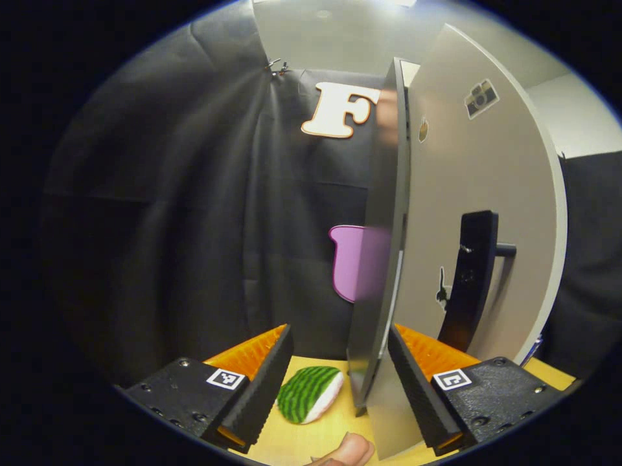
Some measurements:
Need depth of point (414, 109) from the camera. 27.0 cm.
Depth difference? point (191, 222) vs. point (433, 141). 20.4 cm.
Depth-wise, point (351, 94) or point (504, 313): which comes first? Point (504, 313).
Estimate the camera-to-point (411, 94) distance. 28.3 cm.
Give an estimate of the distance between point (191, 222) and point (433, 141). 49.5 cm.
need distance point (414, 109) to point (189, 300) 65.2 cm.
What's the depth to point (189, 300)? 40.9 cm.
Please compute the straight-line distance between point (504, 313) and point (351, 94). 83.9 cm.
